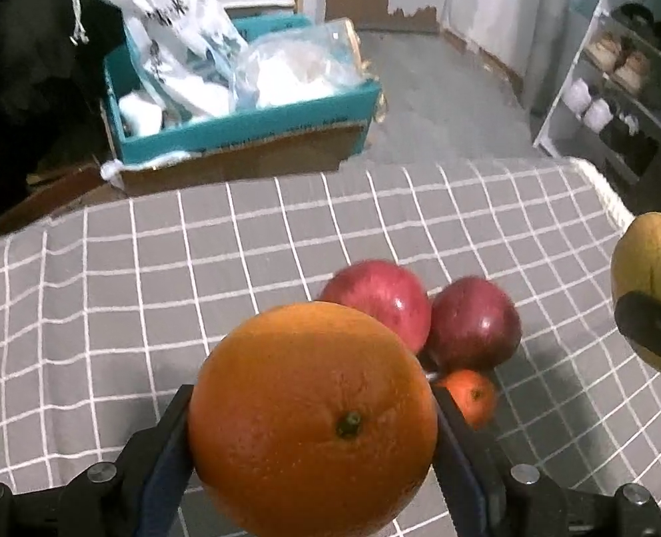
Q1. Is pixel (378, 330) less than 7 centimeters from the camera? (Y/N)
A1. N

